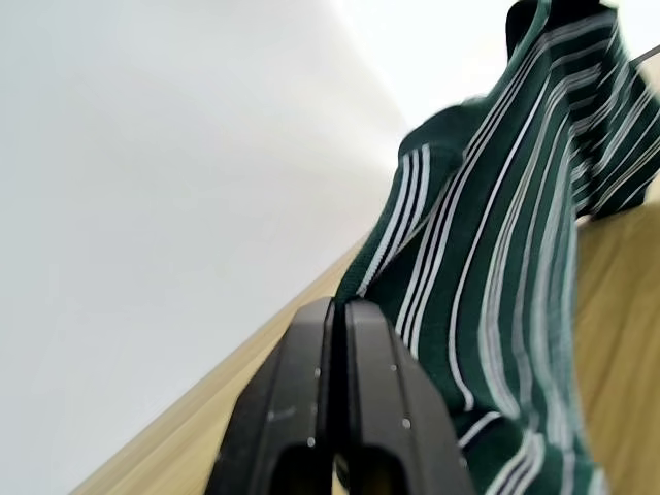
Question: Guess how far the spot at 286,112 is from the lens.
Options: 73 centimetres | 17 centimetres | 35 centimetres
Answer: 73 centimetres

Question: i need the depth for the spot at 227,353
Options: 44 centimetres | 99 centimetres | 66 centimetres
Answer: 66 centimetres

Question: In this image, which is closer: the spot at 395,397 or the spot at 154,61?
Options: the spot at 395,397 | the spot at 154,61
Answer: the spot at 395,397

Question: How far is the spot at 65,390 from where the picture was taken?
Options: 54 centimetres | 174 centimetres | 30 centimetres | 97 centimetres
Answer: 54 centimetres

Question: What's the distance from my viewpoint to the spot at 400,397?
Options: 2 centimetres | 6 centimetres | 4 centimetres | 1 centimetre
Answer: 6 centimetres

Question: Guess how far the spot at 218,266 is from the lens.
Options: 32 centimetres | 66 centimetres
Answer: 66 centimetres

